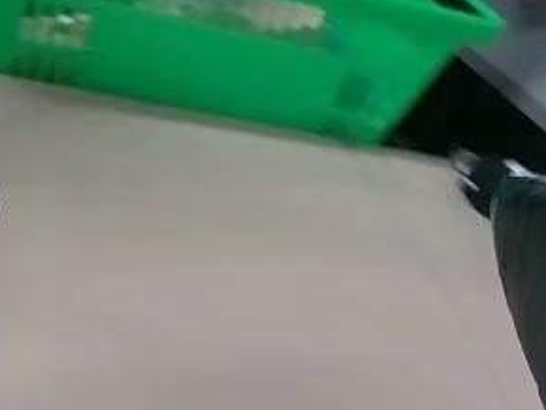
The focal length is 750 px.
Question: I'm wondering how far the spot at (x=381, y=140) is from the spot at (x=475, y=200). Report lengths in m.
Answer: roughly 0.10 m

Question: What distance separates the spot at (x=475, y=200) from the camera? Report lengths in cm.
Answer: roughly 57 cm

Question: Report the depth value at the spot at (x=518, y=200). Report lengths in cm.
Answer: roughly 10 cm

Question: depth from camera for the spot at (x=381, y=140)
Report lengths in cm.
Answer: roughly 63 cm

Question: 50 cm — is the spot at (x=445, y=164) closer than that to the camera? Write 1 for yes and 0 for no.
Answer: 0

